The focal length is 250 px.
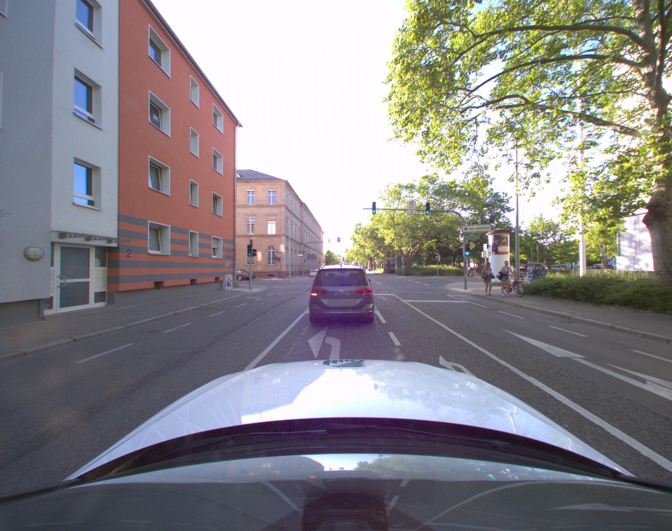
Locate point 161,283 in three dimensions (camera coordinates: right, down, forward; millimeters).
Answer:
(-7926, 803, 11627)

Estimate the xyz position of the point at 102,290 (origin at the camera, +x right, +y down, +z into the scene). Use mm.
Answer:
(-8380, 881, 9236)

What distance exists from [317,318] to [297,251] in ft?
127

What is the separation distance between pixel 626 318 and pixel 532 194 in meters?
6.75

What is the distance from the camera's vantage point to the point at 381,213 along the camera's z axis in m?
38.7

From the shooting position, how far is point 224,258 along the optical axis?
17.3 metres

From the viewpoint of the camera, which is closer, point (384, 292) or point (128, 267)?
point (128, 267)

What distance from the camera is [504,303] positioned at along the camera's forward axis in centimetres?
1122

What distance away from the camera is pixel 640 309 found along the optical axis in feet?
25.1

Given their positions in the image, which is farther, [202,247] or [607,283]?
[202,247]

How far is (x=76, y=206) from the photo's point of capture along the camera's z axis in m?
8.01

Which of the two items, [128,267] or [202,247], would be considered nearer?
[128,267]

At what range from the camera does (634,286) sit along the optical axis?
26.4 ft

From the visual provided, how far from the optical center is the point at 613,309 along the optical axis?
824 cm

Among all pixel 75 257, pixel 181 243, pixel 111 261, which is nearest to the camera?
pixel 75 257

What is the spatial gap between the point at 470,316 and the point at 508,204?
123ft

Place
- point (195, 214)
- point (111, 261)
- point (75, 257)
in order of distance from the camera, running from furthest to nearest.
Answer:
point (195, 214)
point (111, 261)
point (75, 257)

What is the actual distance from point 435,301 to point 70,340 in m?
11.7

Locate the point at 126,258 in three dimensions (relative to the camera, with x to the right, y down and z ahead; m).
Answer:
(-7.91, -0.27, 9.71)

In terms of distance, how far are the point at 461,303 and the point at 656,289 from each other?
17.6 ft

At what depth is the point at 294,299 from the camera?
1220 centimetres

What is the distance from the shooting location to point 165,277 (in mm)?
11708

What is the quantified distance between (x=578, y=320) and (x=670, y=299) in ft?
7.34
